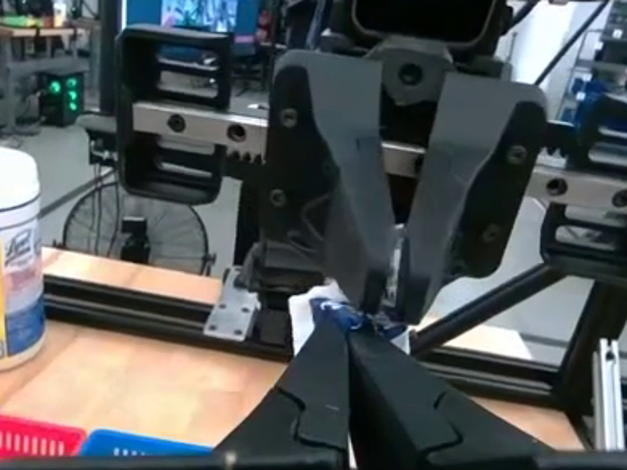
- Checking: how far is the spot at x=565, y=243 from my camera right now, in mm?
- Approx. 183mm
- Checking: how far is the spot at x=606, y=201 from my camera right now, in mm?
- Approx. 165mm
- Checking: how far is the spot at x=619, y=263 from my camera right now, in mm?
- Approx. 178mm
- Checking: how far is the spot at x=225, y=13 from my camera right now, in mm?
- Approx. 1251mm
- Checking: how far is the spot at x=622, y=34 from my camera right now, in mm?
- Approx. 5100mm
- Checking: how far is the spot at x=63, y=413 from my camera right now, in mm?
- Approx. 480mm
